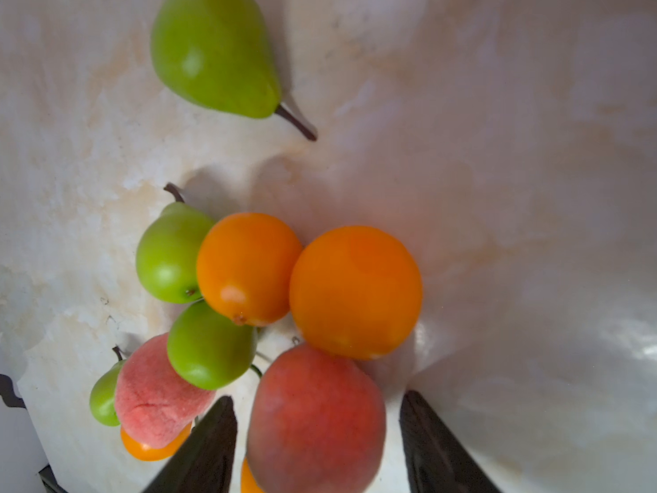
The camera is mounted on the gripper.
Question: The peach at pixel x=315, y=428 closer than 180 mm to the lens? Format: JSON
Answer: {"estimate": true}

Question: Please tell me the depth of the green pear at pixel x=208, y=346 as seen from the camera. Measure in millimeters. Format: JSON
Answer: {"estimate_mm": 100}

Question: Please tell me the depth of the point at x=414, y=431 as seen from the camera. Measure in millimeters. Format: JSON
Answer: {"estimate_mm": 85}

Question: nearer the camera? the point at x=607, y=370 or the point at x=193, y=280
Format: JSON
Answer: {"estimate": "point at x=607, y=370"}

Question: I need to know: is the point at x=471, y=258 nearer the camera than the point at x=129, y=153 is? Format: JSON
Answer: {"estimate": true}

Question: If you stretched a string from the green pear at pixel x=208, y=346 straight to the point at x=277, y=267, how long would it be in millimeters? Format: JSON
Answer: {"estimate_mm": 42}

